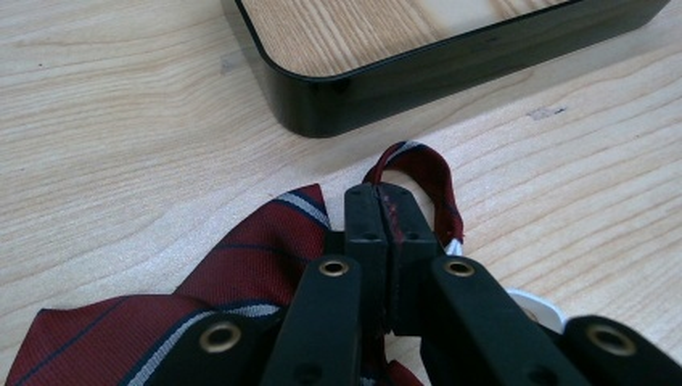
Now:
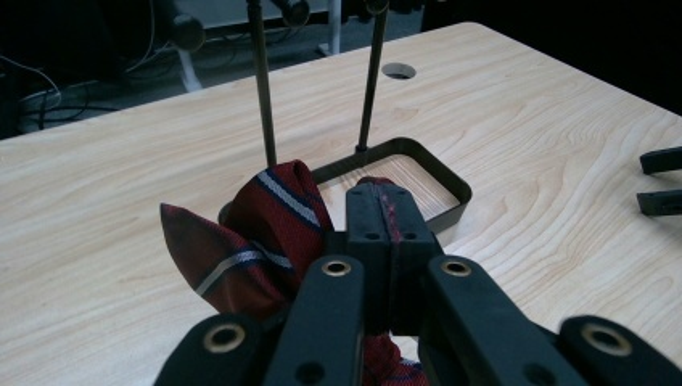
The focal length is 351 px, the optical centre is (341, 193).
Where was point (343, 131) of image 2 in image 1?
out of view
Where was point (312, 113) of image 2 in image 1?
out of view
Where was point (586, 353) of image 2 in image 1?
on the gripper
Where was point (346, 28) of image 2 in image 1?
out of view
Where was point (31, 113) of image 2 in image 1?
out of view
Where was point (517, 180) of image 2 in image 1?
out of view
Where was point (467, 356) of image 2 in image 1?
on the gripper
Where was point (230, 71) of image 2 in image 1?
out of view
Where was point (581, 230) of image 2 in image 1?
out of view
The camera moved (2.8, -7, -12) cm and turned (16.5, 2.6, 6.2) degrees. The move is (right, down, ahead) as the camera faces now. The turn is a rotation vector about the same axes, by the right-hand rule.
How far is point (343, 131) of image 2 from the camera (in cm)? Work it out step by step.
Match in image 1: out of view, so can't triangulate
Depth ~ 39.7 cm
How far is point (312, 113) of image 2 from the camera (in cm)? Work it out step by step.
Match in image 1: out of view, so can't triangulate
Depth ~ 41.8 cm
